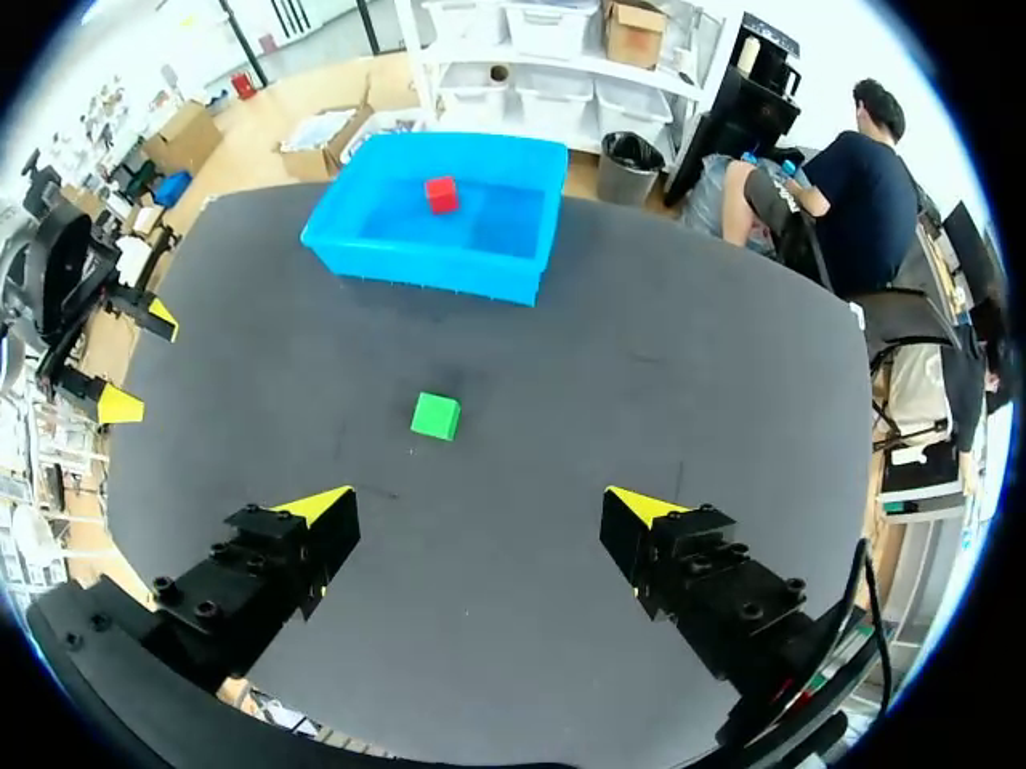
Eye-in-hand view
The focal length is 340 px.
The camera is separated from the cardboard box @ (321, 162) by 44.1 inches.
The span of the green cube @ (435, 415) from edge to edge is 1.3 inches.
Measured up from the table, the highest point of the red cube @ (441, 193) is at 1.2 inches.
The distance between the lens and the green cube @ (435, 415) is 9.9 inches.
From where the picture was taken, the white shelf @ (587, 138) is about 43.9 inches away.
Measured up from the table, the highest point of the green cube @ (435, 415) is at 1.1 inches.
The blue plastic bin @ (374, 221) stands 2.8 inches high.
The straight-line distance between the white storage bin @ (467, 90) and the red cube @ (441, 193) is 45.2 inches.
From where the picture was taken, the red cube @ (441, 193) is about 12.2 inches away.
